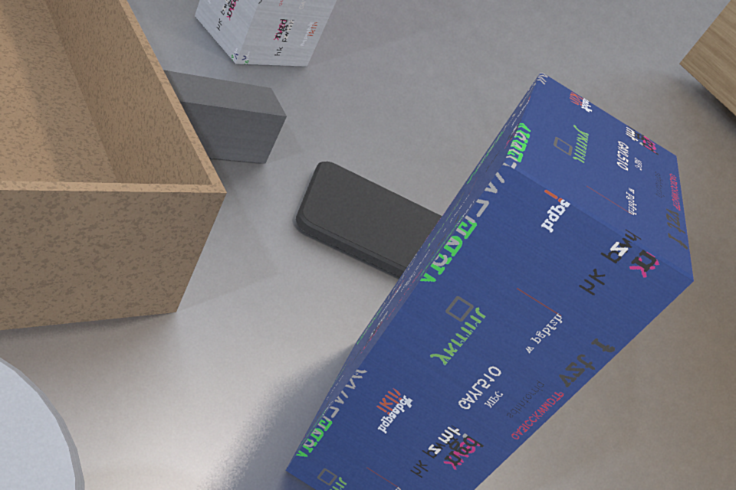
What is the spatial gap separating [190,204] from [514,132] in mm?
131

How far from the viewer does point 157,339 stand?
1.001ft

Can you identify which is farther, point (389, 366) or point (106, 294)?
point (106, 294)

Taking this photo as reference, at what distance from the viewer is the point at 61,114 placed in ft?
1.251

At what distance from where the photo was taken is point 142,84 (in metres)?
0.330

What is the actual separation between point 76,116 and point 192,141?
0.430 feet

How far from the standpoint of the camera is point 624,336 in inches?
8.05

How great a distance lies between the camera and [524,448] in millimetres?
358

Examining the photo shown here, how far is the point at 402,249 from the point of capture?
1.390ft

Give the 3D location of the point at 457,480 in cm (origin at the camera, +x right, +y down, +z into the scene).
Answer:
(3.3, 8.7, 25.6)

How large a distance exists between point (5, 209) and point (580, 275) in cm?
18.8

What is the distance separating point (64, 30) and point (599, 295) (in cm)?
36.9

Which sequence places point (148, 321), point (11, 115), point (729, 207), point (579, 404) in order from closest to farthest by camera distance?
point (148, 321) → point (11, 115) → point (579, 404) → point (729, 207)

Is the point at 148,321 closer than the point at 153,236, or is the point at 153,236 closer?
the point at 153,236

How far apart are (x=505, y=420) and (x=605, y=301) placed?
59 mm

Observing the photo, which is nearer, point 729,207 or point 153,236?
point 153,236

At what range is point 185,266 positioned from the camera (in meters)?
0.300

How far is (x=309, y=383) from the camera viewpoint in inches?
12.81

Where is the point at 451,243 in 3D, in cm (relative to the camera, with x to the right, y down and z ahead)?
(2.5, 0.0, 20.8)

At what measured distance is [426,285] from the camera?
0.218 m

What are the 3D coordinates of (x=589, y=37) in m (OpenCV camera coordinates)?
(0.347, -0.324, 1.081)

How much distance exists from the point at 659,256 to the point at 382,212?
0.869 ft

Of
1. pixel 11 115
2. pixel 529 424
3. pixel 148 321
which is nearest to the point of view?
pixel 529 424
